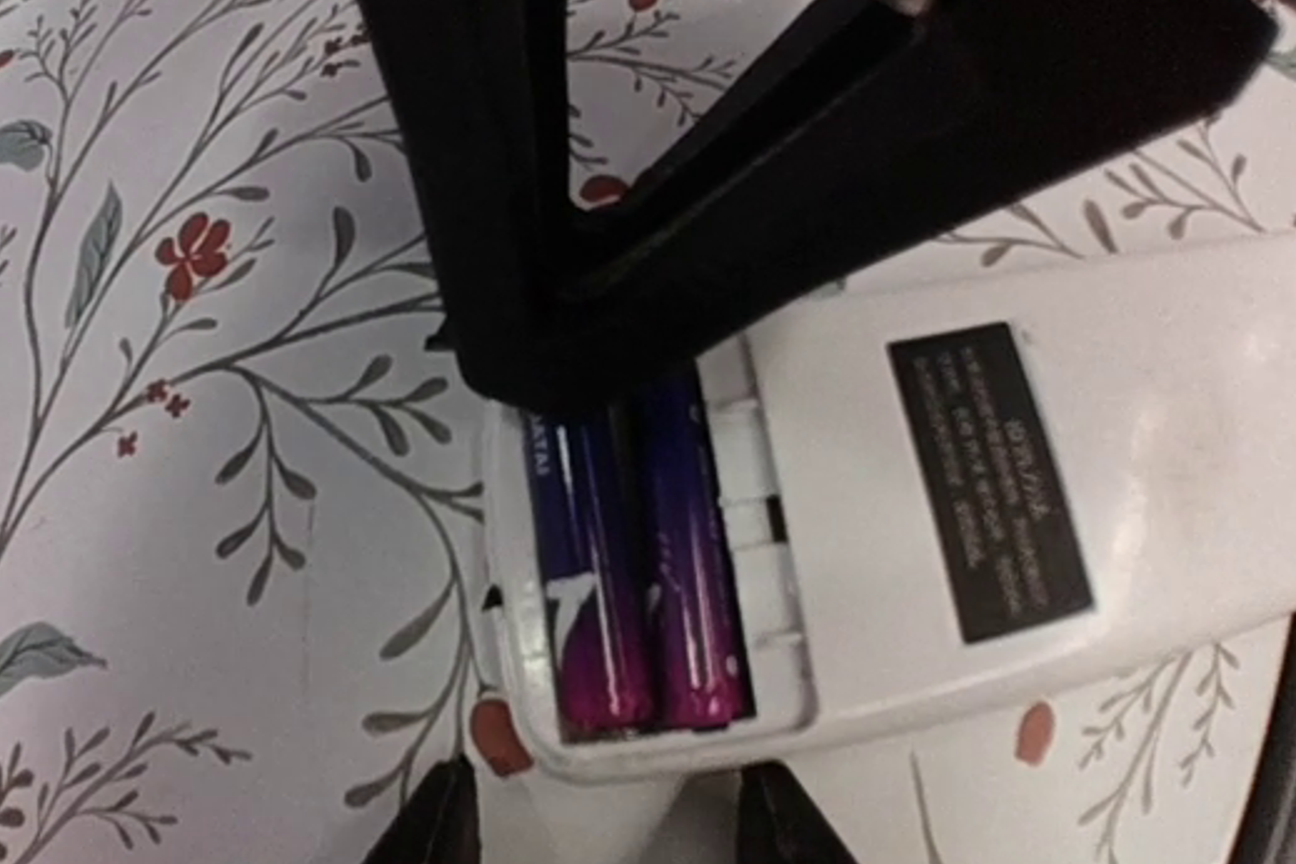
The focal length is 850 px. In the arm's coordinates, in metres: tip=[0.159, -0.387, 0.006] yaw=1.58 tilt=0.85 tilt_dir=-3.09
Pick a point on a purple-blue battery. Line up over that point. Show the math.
Purple-blue battery: pixel (575, 483)
Where the gripper would land: (609, 794)
Gap right in the image ~ -0.003 m
Gap up in the image ~ 0.036 m
Image right, in the arm's axes = (cos(yaw), sin(yaw)) = (cos(1.58), sin(1.58)) = (-0.009, 1.000)
Image up, in the arm's axes = (-sin(yaw), cos(yaw)) = (-1.000, -0.009)
Move = gap right * image right + gap up * image up = -0.003 * (-0.009, 1.000) + 0.036 * (-1.000, -0.009) = (-0.036, -0.003) m
Goal = tip + move = (0.159, -0.387) + (-0.036, -0.003) = (0.123, -0.390) m
Distance to move = sqrt((-0.036)**2 + (-0.003)**2) = 0.036 m
Lined up already (within 0.02 m)? 0.036 >= 0.02, so no
